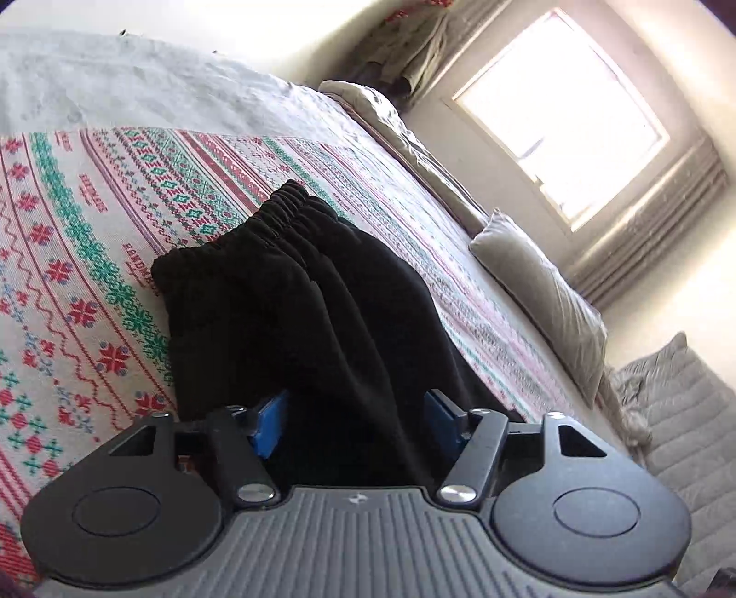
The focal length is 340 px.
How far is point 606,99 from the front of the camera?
1719 mm

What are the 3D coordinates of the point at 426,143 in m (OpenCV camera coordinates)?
(0.503, -1.242, 2.220)

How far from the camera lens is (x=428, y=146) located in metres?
2.225

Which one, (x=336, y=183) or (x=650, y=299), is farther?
(x=650, y=299)

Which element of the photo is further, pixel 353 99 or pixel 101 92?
pixel 353 99

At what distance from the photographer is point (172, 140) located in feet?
0.795

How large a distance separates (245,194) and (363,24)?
2.155 metres

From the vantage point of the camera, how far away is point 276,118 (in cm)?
46.7

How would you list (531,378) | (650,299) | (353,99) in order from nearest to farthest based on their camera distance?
(531,378)
(353,99)
(650,299)

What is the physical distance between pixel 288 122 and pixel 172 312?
18.45 inches

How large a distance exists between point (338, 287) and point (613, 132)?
116.94 inches

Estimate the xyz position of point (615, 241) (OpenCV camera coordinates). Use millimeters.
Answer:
(1913, -555, 1973)

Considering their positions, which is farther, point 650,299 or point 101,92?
point 650,299

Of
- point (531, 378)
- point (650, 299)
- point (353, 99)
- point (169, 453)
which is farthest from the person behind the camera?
point (650, 299)

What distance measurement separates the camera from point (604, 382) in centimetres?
108.8

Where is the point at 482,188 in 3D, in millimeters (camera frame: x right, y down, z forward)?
(915, -928, 2262)

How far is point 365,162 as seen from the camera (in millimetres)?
685

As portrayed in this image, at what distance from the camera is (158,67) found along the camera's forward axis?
30.4cm

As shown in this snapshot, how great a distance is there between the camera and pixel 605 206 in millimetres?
2023

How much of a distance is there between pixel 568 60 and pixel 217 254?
2962 millimetres

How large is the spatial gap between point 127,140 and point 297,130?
0.353 meters

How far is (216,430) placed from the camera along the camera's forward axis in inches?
3.27

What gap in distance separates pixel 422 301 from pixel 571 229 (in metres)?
2.667
